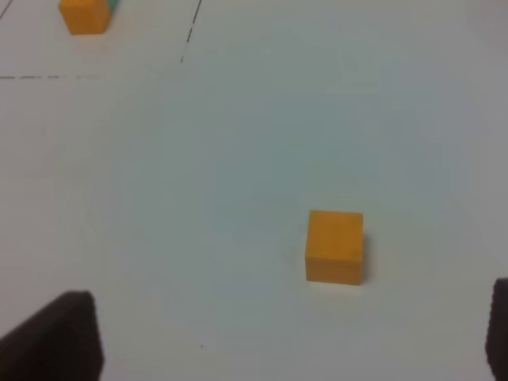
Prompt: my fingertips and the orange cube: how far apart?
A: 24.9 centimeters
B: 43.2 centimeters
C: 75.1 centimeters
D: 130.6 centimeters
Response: A

